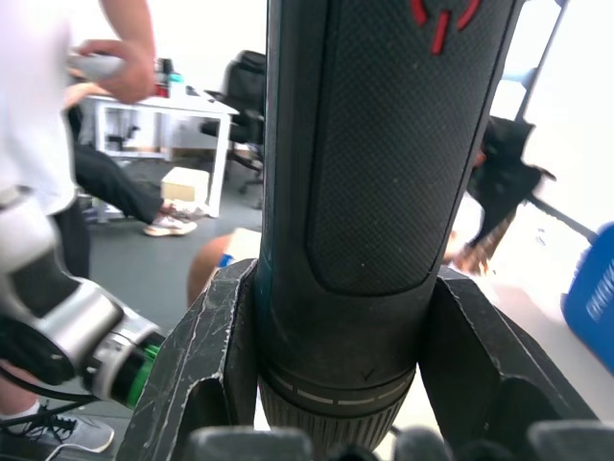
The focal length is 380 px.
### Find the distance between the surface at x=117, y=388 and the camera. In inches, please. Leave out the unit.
10.5

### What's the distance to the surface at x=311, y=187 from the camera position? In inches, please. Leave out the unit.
2.3

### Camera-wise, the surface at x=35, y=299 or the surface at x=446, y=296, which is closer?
surface at x=446, y=296

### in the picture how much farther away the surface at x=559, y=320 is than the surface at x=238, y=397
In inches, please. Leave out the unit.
22.8

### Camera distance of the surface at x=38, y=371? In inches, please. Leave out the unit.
10.3

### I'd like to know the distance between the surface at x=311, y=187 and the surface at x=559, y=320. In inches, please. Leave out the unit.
29.4

